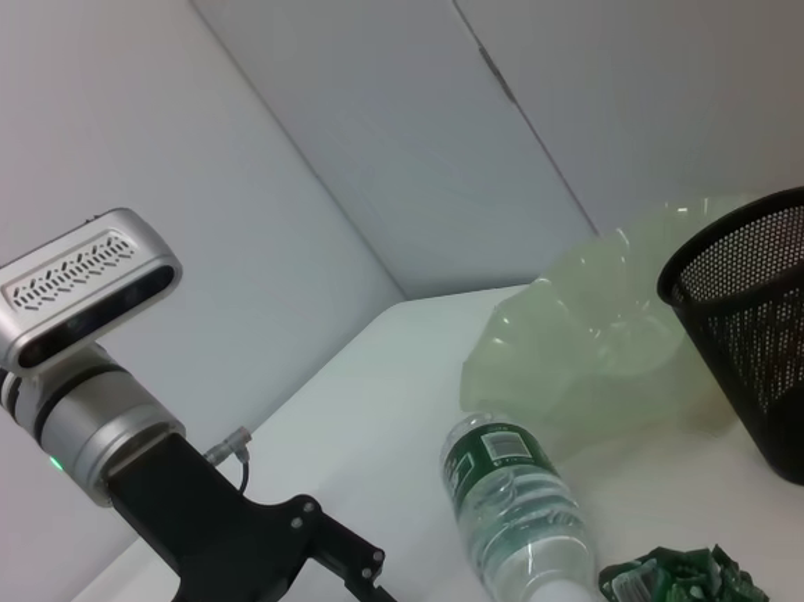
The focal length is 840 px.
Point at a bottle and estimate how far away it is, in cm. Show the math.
Position in the image: (522, 527)
Edges: (471, 561), (581, 520)
Size in the image = √((581 − 471)² + (561 − 520)²) = 117 px
Actual size ≈ 5.5 cm
Distance from the camera = focal length × actual size / size in the image = 840 × 5.5 / 117 = 39.5 cm
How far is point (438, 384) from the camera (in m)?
0.73
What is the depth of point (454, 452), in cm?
46.8
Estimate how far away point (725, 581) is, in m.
0.32
